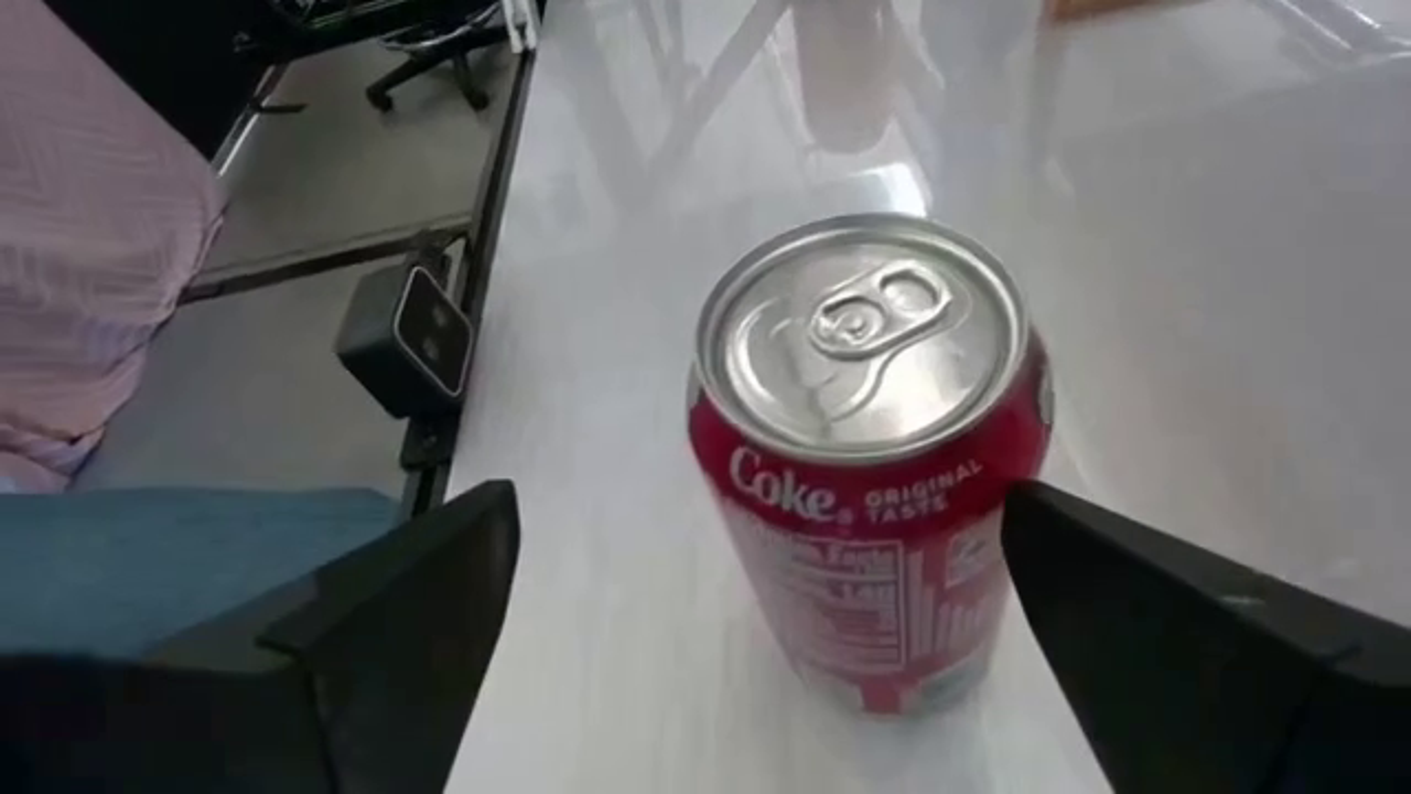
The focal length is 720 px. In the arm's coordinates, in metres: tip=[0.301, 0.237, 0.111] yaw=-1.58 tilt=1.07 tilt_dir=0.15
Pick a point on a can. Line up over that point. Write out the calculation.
Can: pixel (869, 486)
Going straight down, the gripper lands at: (799, 578)
Gap right in the picture ≈ 0.015 m
Gap up in the picture ≈ 0.003 m
Picture right, in the arm's axes = (cos(yaw), sin(yaw)) = (cos(-1.58), sin(-1.58)) = (-0.009, -1.000)
Picture up, in the arm's axes = (-sin(yaw), cos(yaw)) = (1.000, -0.009)
Move = gap right * picture right + gap up * picture up = 0.015 * (-0.009, -1.000) + 0.003 * (1.000, -0.009) = (0.003, -0.015) m
New position = tip + move = (0.301, 0.237) + (0.003, -0.015) = (0.304, 0.222) m
Length of the move = sqrt(0.003^2 + (-0.015)^2) = 0.015 m
Lined up to begin with (within 0.02 m)? 0.015 < 0.02, so yes
